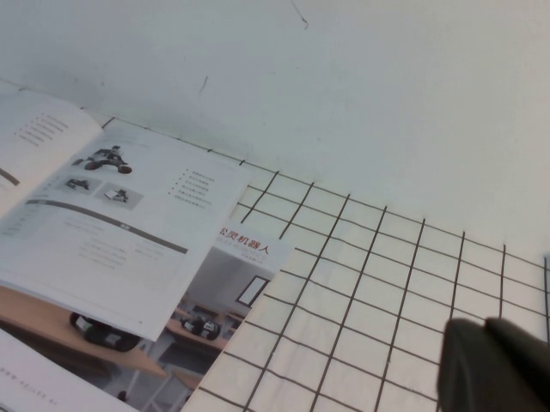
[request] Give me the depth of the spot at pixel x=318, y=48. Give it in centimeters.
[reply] 56.4 centimetres
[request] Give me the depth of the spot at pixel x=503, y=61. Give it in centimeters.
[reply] 50.9 centimetres
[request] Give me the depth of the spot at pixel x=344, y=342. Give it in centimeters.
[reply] 47.8 centimetres
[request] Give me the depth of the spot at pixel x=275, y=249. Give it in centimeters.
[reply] 55.5 centimetres
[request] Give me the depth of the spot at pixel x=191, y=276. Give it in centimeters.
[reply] 49.7 centimetres
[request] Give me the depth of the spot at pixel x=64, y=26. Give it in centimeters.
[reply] 65.0 centimetres
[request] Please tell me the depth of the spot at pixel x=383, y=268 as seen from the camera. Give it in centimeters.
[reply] 56.3 centimetres
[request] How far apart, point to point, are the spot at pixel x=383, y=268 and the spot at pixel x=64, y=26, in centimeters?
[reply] 48.4 centimetres
